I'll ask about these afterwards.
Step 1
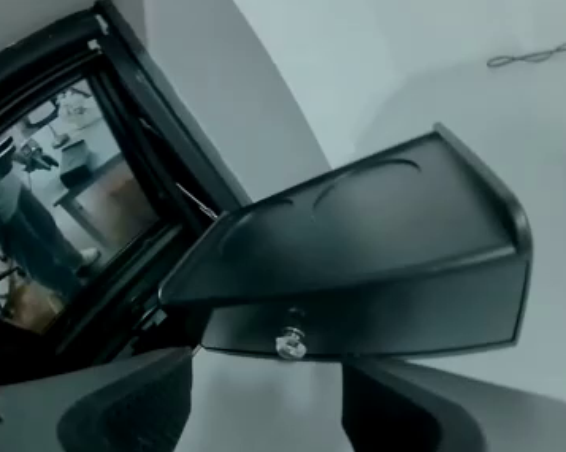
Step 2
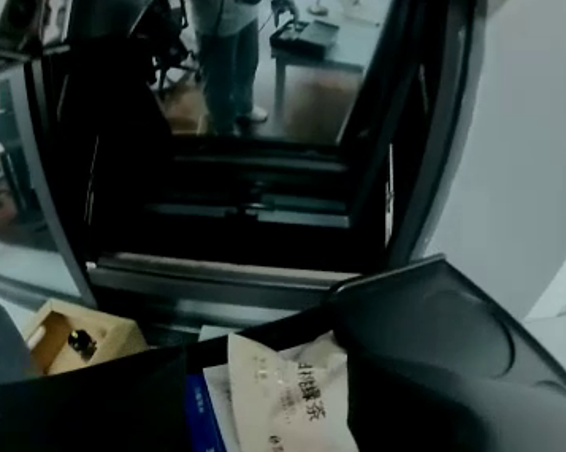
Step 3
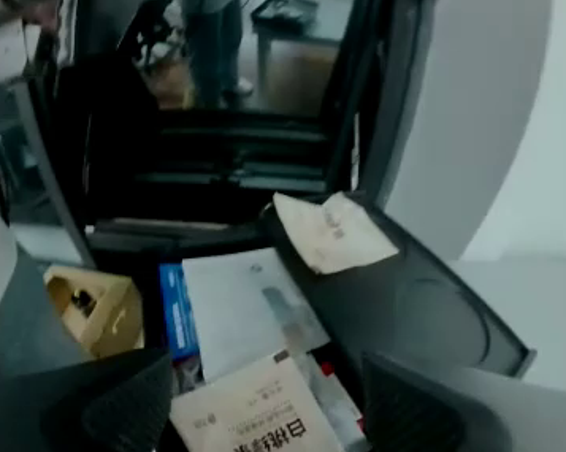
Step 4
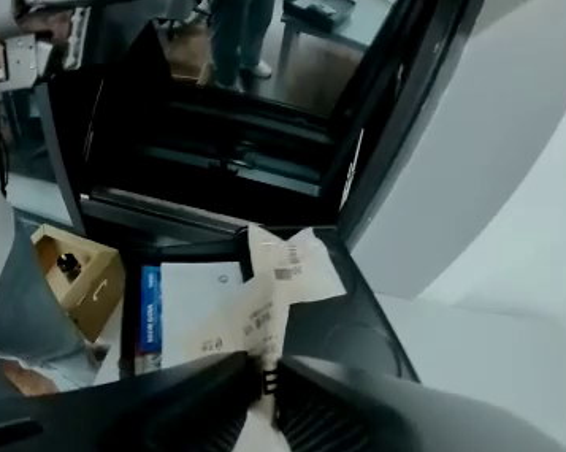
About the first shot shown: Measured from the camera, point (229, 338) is 171 mm away.
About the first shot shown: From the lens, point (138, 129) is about 539 mm away.
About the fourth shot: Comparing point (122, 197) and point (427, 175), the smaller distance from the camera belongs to point (427, 175).
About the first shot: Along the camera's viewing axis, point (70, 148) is 896 mm out.
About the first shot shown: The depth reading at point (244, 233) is 209 mm.
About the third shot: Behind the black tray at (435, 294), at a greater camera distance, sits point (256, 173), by 751 mm.
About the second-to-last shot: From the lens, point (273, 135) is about 1054 mm away.
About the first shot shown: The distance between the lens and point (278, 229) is 185 mm.
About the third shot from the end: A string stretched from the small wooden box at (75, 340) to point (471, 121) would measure 1137 mm.
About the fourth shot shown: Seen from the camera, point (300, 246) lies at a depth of 264 mm.
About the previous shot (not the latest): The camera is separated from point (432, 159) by 416 mm.
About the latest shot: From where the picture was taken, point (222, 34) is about 1035 mm away.
